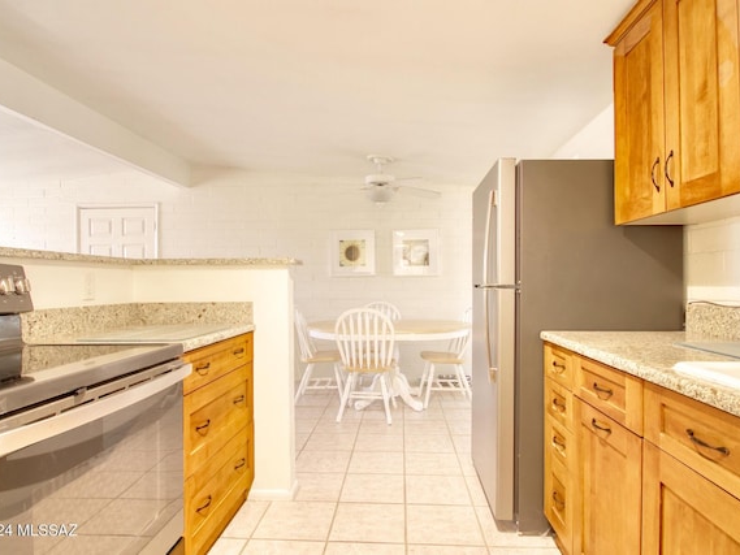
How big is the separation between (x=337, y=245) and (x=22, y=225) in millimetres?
3430

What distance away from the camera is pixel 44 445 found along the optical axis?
32.8 inches

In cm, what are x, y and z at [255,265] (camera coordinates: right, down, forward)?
(-56, -6, 196)

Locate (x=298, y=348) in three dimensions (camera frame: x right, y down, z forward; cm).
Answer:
(-81, 82, 451)

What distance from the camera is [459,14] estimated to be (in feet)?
5.33

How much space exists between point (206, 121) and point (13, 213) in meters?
3.03

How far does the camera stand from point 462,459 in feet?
7.84

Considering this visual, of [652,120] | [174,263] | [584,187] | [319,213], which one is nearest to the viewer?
[652,120]

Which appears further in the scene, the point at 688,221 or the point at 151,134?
the point at 151,134

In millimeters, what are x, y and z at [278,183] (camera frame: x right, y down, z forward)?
(-1010, -1044, 4414)

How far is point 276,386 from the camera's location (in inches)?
79.0

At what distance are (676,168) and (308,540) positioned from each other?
1986mm

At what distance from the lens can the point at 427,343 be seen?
171 inches

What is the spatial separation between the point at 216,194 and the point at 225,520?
3.53m

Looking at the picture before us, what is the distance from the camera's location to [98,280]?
1.71 m

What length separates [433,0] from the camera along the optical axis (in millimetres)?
1553

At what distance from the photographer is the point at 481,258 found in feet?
6.66

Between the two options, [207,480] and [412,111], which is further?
[412,111]

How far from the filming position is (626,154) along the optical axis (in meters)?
1.52

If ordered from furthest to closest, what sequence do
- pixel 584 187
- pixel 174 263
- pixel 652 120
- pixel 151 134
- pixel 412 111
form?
pixel 151 134 → pixel 412 111 → pixel 174 263 → pixel 584 187 → pixel 652 120

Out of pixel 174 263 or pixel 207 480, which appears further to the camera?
pixel 174 263

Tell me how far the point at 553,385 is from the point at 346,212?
3.21 meters

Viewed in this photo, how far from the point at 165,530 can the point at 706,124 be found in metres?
2.05
